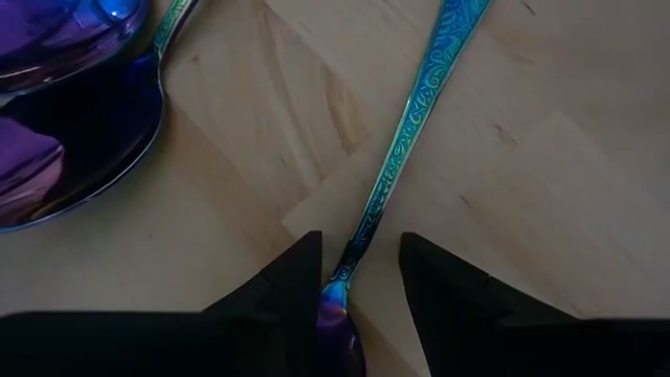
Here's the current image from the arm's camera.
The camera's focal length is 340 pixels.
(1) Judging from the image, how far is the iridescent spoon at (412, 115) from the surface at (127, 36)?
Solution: Approx. 8.6 cm.
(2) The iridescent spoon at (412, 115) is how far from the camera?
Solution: Approx. 9.6 cm.
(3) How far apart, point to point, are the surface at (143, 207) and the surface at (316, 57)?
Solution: Approx. 6.8 cm.
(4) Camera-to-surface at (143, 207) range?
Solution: Approx. 10.0 cm.
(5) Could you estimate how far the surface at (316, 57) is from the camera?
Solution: Approx. 9.8 cm.
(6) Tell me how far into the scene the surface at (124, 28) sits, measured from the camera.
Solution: Approx. 9.7 cm.
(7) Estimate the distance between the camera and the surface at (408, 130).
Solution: Approx. 9.6 cm.
